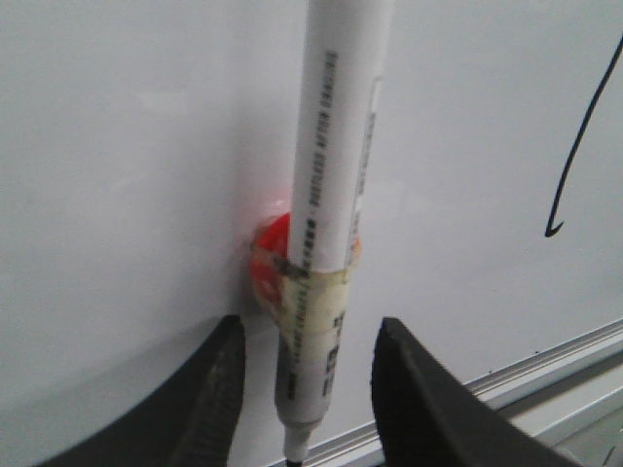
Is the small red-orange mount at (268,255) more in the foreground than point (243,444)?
yep
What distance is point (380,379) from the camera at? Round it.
around 4 inches
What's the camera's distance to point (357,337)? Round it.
around 6 inches
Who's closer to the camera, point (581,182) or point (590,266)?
point (581,182)
